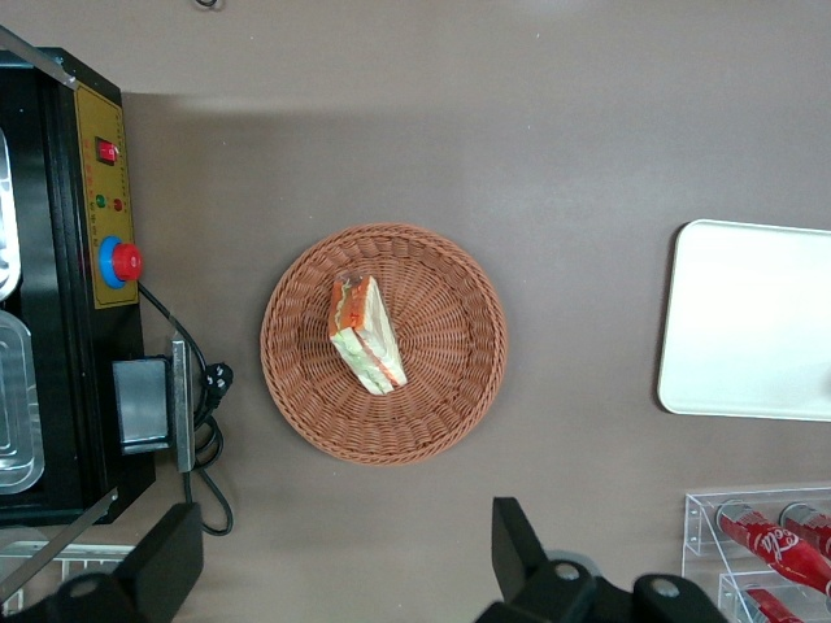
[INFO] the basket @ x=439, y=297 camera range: 63.7 centimetres
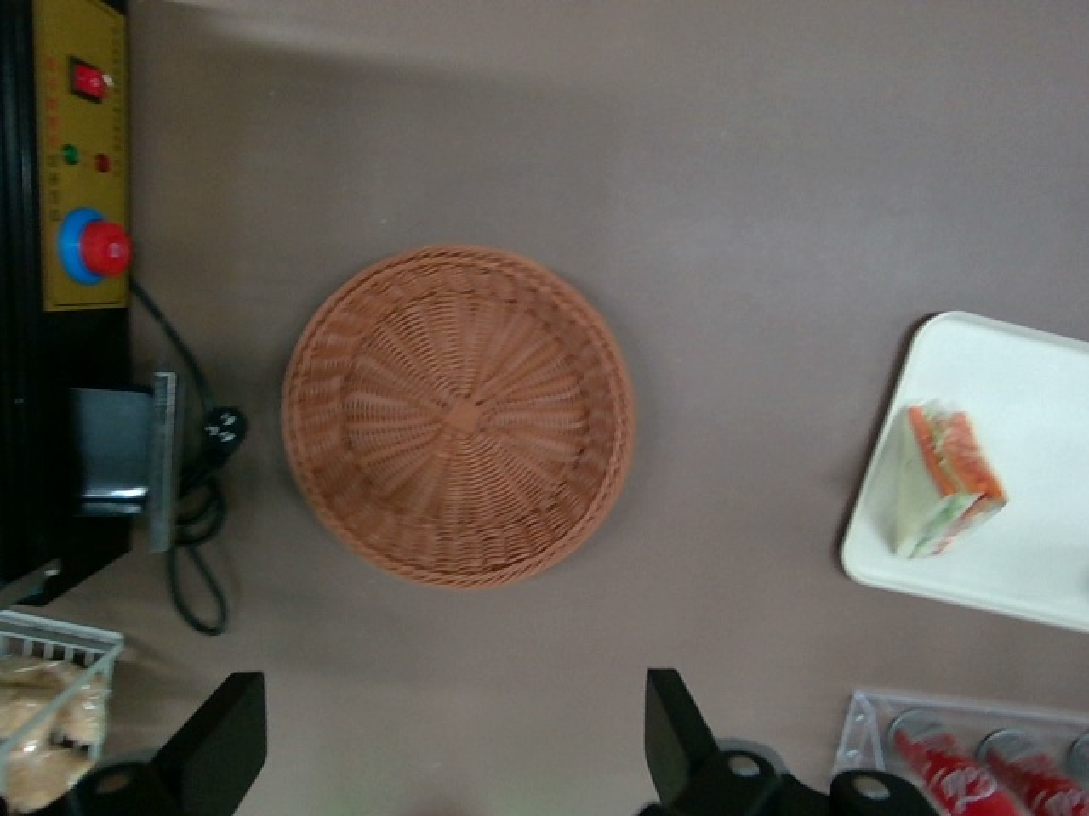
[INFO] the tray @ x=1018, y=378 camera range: 59.8 centimetres
